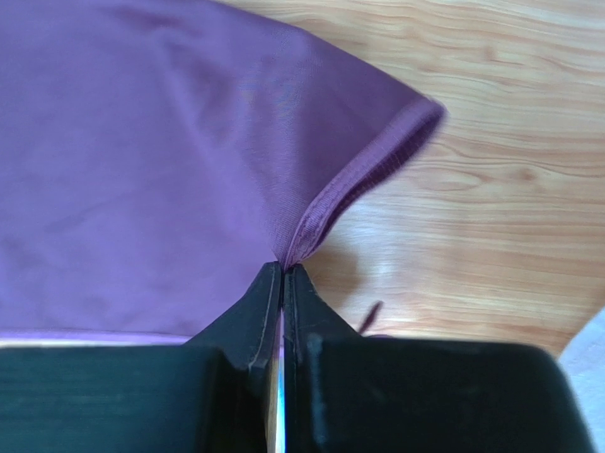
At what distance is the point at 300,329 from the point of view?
0.282ft

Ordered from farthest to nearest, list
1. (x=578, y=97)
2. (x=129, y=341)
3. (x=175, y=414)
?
1. (x=129, y=341)
2. (x=578, y=97)
3. (x=175, y=414)

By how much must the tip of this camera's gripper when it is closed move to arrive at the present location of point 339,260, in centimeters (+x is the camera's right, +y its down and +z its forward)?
(3.4, 0.8, 14.2)

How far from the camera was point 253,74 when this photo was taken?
241 mm

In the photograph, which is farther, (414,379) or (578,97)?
(578,97)

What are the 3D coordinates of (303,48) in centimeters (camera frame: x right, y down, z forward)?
(0.0, -10.1, 23.1)

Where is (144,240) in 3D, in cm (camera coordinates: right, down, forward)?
(-11.4, 1.0, 28.7)

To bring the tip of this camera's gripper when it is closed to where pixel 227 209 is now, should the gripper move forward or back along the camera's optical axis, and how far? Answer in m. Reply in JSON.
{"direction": "forward", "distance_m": 0.124}

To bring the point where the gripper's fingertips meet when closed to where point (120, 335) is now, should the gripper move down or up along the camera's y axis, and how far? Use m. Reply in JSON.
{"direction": "down", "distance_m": 0.066}

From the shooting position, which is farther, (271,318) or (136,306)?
(136,306)

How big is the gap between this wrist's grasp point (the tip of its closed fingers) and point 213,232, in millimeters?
145

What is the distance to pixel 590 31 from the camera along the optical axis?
0.860ft

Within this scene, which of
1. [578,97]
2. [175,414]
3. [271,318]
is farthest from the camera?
[578,97]

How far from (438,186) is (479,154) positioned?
34mm

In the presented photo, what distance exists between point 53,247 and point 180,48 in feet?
0.555

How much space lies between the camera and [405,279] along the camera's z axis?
29.5 cm

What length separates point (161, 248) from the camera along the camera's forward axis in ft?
0.945

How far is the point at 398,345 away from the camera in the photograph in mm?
34

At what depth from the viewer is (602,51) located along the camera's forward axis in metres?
0.265

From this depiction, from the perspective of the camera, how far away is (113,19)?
25.1cm

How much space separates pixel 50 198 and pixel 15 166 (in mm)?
32

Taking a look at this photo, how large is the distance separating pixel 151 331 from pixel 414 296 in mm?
196

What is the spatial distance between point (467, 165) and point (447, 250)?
0.060 meters

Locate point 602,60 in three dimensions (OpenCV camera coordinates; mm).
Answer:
(191, -106, 266)

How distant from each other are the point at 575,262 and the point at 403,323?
0.417 ft

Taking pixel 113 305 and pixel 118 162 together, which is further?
pixel 113 305

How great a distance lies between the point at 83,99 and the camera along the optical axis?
0.868 feet
